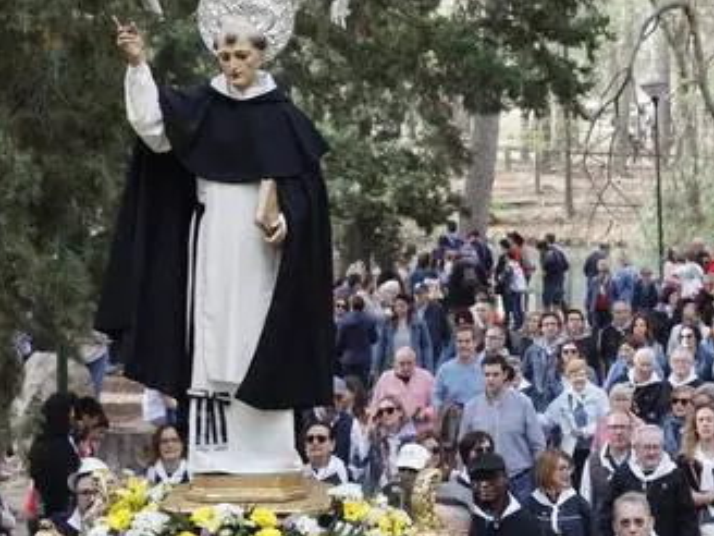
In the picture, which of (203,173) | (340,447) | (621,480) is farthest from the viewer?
(340,447)

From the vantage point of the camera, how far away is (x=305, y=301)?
522 inches

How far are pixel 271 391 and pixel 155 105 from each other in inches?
43.9

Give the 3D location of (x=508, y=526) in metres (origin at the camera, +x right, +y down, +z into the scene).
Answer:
(0.77, 1.31, 18.22)

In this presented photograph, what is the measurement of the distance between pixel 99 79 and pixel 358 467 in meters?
4.74

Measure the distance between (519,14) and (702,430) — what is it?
12438 millimetres

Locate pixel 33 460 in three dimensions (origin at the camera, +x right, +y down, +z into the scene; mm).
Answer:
(-2171, 1294, 24145)

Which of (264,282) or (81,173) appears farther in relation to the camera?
(81,173)

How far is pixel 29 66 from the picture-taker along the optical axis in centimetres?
2208

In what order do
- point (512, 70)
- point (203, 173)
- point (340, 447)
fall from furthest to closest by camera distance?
point (512, 70)
point (340, 447)
point (203, 173)

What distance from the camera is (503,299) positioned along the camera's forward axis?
51895 mm

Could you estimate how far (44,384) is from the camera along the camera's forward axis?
106 feet

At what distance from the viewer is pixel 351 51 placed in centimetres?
3161

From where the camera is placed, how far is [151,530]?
12756 millimetres

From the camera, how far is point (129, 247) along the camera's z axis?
13.5 meters

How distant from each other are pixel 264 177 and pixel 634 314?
23.7 m

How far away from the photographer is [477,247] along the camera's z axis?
55688 mm

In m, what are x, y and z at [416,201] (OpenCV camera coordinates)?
(0.88, -0.98, 52.85)

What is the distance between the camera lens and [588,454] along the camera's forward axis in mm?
25230

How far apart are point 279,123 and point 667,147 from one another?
214 ft

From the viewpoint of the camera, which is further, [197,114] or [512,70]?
[512,70]

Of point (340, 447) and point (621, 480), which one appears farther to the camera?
point (340, 447)

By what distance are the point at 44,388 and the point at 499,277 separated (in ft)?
69.6
